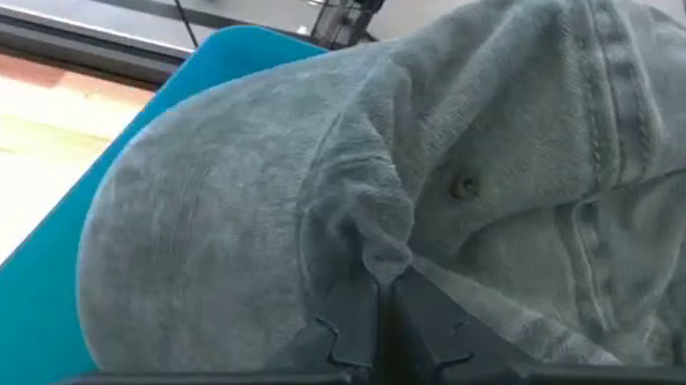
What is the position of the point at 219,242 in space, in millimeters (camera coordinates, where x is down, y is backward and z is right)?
(13, -112, -32)

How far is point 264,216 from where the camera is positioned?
0.360 feet

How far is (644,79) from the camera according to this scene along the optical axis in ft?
0.382

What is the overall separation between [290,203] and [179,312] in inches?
1.63

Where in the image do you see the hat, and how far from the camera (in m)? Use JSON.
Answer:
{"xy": [244, 218], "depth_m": 0.111}

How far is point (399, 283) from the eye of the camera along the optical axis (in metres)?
0.091

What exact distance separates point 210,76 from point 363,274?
130mm

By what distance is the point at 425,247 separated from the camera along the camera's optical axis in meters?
0.119

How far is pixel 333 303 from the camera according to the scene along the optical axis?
7.9 cm

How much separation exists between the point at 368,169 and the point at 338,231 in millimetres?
16

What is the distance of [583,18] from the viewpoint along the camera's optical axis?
0.376 feet

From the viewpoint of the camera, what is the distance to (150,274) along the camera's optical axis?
0.376 ft

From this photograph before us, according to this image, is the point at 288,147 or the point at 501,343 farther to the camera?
the point at 288,147

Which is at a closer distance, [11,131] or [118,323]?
[118,323]

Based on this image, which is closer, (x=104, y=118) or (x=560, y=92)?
(x=560, y=92)

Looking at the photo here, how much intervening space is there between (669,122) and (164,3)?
1851 mm

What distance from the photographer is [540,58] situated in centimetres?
11.5

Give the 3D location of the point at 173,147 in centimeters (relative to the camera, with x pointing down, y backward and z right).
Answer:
(-1.2, -12.3, -4.8)
